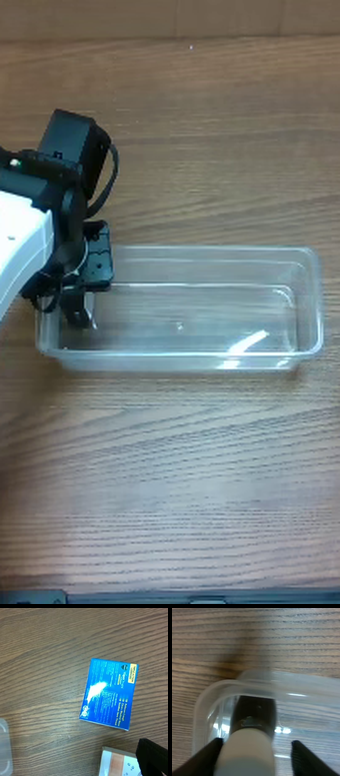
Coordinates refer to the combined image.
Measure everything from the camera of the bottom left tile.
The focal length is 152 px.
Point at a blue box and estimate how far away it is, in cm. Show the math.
Position in the image: (109, 694)
Endpoints: (104, 724), (113, 661)
Size in the image = sqrt((113 - 104)**2 + (724 - 661)**2) = 64 px
Physical size ~ 11.2 cm
Distance from the camera = focal length * physical size / size in the image = 152 * 11.2 / 64 = 26.6 cm
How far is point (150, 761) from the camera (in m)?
0.079
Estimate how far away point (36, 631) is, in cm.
33.6
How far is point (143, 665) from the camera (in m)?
0.285
